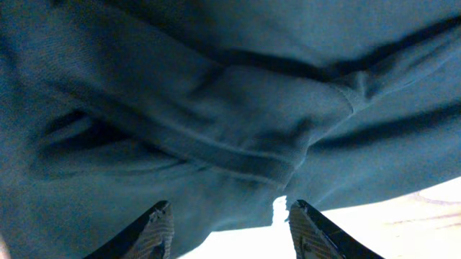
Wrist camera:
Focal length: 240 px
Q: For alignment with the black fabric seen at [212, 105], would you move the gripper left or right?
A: left
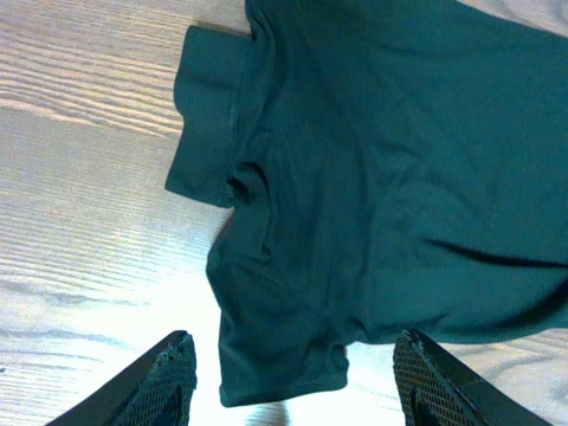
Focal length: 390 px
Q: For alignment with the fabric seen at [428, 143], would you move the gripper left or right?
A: right
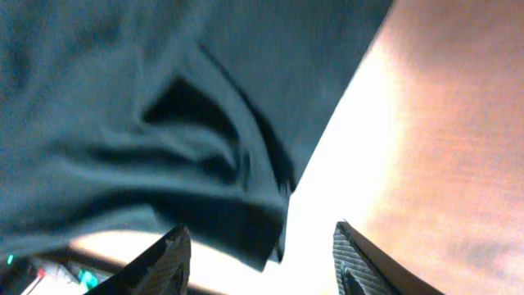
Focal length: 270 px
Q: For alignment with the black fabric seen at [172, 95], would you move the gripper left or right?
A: left
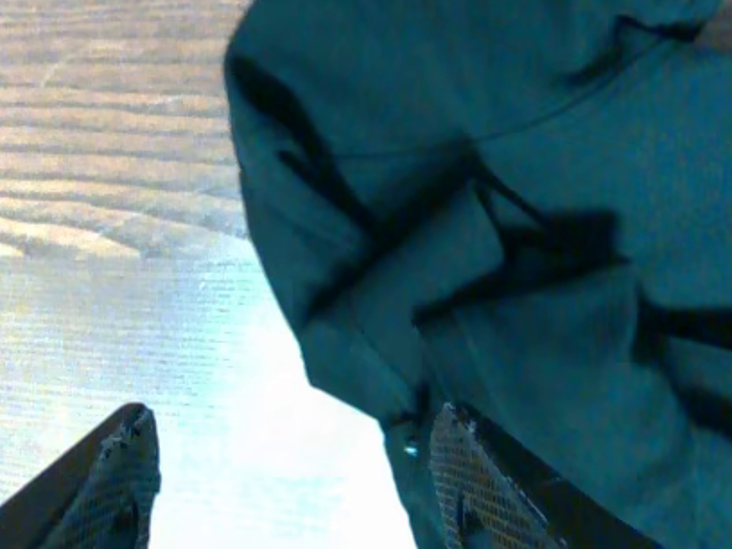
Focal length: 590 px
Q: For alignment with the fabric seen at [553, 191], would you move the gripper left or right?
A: right
